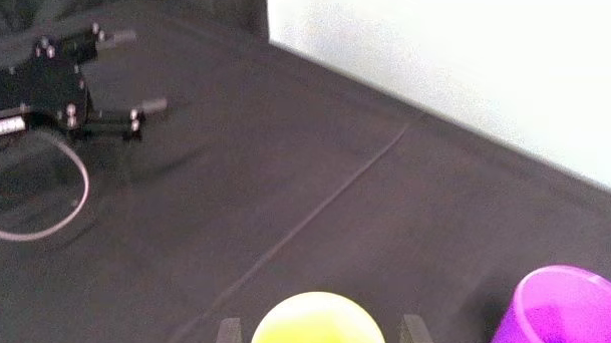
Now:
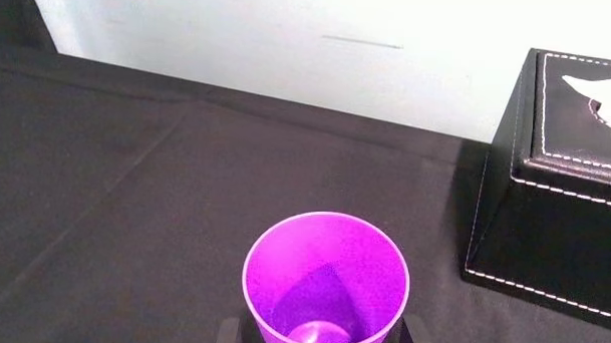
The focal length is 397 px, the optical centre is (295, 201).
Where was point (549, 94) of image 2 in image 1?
out of view
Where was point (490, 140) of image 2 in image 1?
out of view
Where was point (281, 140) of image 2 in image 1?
[487, 176]
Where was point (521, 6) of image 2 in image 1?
out of view
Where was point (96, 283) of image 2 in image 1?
[343, 258]
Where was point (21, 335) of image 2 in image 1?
[294, 281]
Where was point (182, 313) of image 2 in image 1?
[407, 300]
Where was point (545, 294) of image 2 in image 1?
out of view
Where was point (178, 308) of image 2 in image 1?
[404, 295]
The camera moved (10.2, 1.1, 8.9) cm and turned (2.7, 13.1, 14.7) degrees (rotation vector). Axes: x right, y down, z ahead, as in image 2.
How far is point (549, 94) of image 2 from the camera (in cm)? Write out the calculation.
Match in image 1: out of view, so can't triangulate
Depth ≈ 21.1 cm
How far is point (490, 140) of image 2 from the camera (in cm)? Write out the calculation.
Match in image 1: out of view, so can't triangulate
Depth ≈ 60.1 cm
